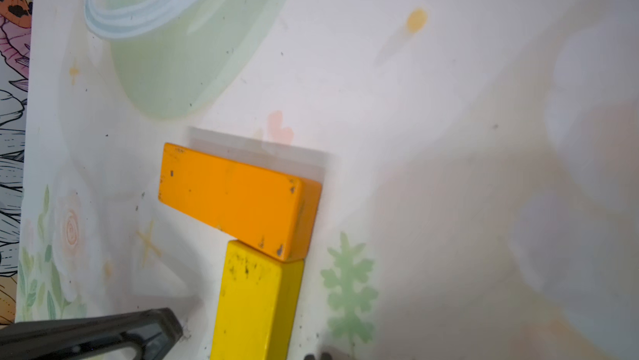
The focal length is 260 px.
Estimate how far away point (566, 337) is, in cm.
6.2
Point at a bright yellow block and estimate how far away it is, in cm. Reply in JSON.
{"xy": [260, 283], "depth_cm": 9.5}
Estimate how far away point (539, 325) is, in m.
0.065
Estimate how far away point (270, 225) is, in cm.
9.2
